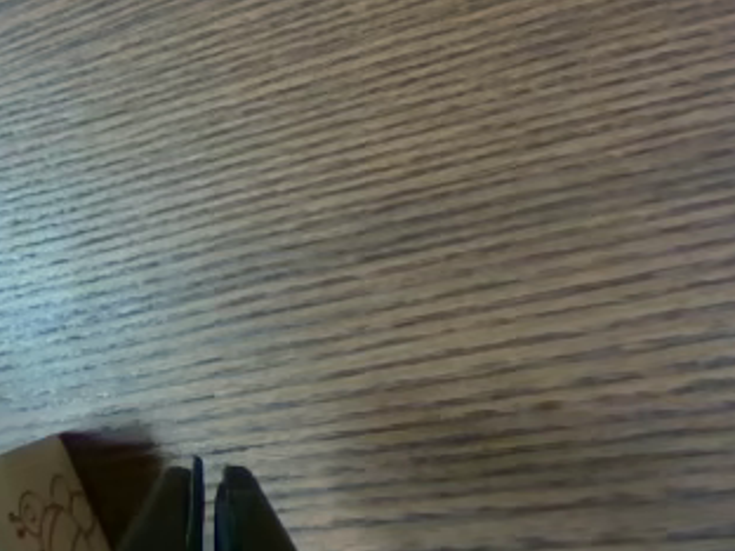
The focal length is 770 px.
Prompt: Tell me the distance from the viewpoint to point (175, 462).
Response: Roughly 5.0 inches.

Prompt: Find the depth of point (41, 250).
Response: About 5.1 inches.

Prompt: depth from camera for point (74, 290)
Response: Roughly 5.1 inches.

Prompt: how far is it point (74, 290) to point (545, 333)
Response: The distance is about 3.0 inches.

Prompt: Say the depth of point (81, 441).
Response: Point (81, 441) sits about 5.1 inches away.

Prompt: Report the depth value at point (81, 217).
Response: Roughly 5.1 inches.

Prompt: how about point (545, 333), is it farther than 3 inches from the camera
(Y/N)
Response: Y

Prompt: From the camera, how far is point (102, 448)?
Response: It's about 5.1 inches away.

